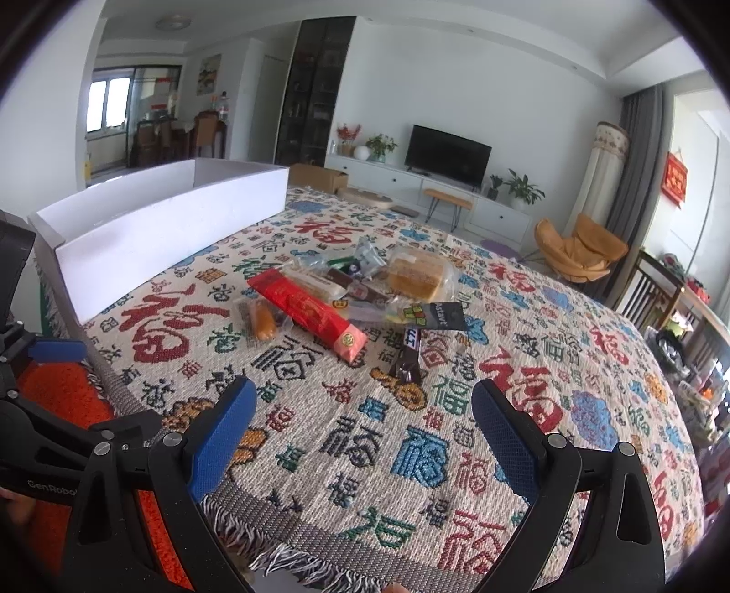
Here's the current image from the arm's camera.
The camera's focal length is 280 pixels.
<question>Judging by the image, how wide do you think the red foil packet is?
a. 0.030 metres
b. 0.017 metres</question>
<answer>a.</answer>
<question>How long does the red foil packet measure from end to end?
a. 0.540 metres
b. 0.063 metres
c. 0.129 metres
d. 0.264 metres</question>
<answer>c.</answer>
